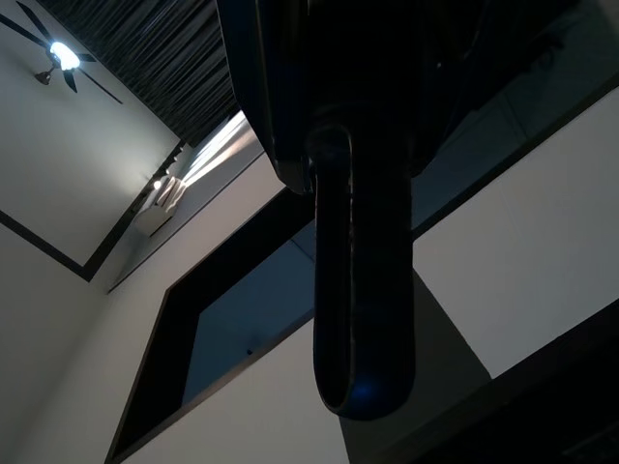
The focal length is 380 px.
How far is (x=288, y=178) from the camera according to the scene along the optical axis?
85 mm

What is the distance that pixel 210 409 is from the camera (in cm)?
91.6

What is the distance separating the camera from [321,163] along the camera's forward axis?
2.88 inches

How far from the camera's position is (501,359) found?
51.8cm

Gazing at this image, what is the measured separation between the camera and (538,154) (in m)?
0.714

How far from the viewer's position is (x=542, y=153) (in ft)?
2.328

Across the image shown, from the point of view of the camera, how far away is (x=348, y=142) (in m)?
0.067

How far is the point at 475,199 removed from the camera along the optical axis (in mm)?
757
